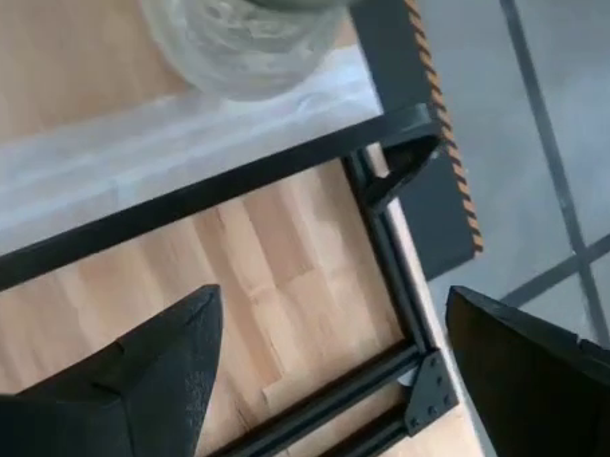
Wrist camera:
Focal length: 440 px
If I'm looking through this camera, how far away is point (42,255)?
Answer:
It's 14.8 centimetres away.
Point (437,213) — depth?
Answer:
Point (437,213) sits about 148.6 centimetres away.
Point (99,290) further away than point (129,223)? Reply YES or NO.
Answer:
YES.
